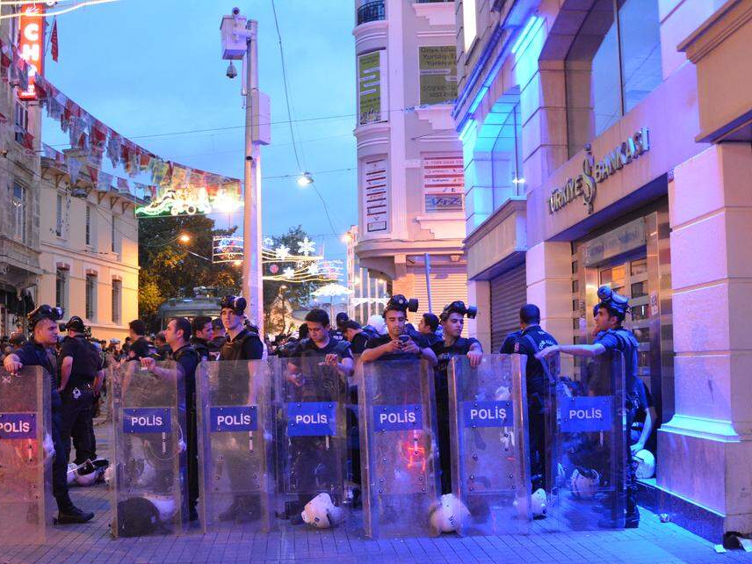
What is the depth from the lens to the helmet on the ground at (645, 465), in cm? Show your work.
Opposite edges: (644, 449), (644, 480)
Physical size across the view ≈ 30.2 cm
Size in pixels = 480 - 449 = 31 px
Focal length ≈ 710 px
Depth = focal length * physical size / size in pixels = 710 * 30.2 / 31 = 691.7 cm
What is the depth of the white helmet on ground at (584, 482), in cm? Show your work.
Opposite edges: (584, 470), (584, 499)
Physical size across the view ≈ 25.3 cm
Size in pixels = 499 - 470 = 29 px
Depth = focal length * physical size / size in pixels = 710 * 25.3 / 29 = 619.4 cm
